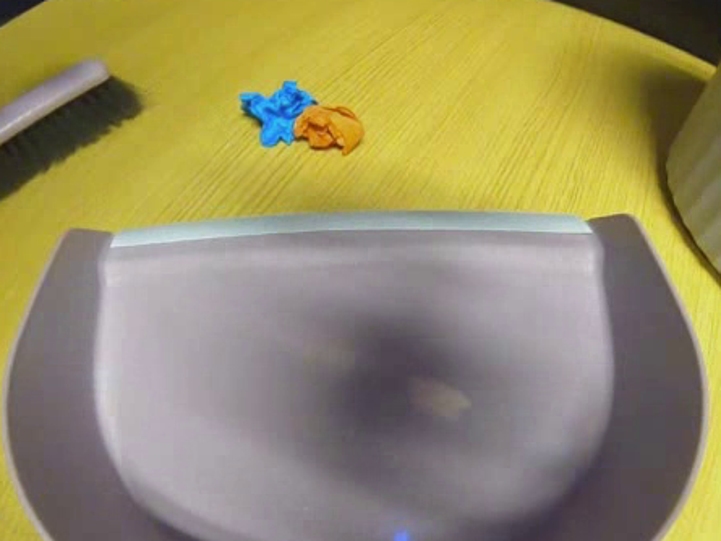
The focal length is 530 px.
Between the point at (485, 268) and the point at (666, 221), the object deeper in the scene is the point at (666, 221).
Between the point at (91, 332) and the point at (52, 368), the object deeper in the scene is the point at (91, 332).
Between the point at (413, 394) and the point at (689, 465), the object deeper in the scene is the point at (413, 394).
